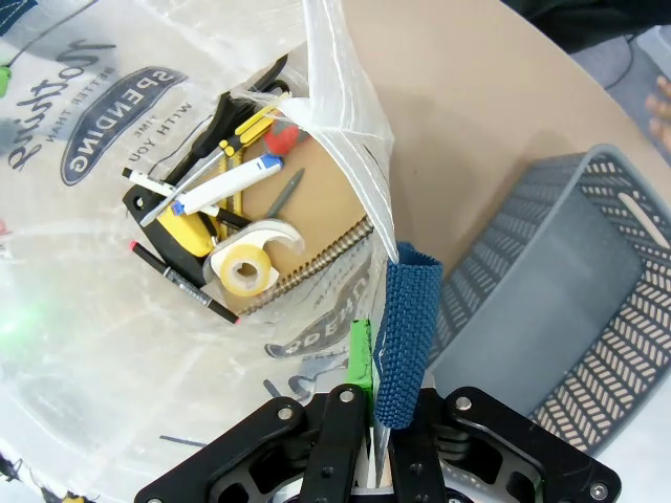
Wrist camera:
Tell me the distance between the camera and point (504,453).
[A] 8cm
[B] 4cm
=> A
Report the depth value at point (235,449).
[A] 5cm
[B] 16cm
[C] 8cm
=> C
Point (342,442) — depth?
[A] 6cm
[B] 8cm
=> B
